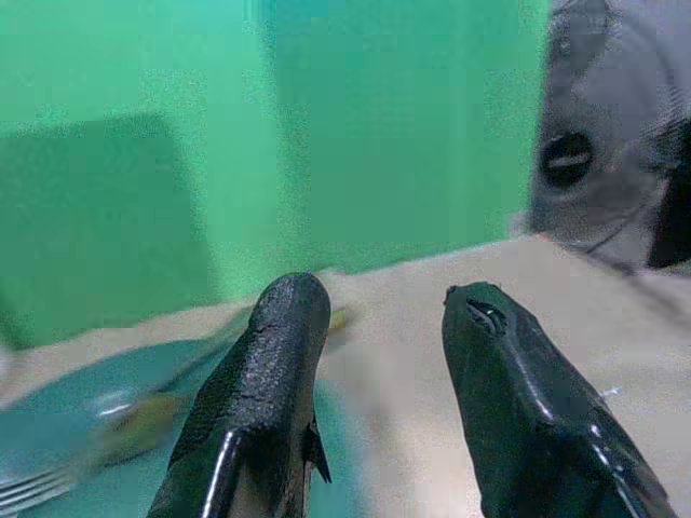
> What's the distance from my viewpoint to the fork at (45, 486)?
24.2 cm from the camera.
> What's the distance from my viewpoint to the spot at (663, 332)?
32.9 cm from the camera.
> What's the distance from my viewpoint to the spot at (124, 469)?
25.2 cm from the camera.
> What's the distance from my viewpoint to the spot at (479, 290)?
8.8 cm from the camera.
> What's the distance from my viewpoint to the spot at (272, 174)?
37.4 cm from the camera.
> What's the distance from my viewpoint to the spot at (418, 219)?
42.9 cm from the camera.
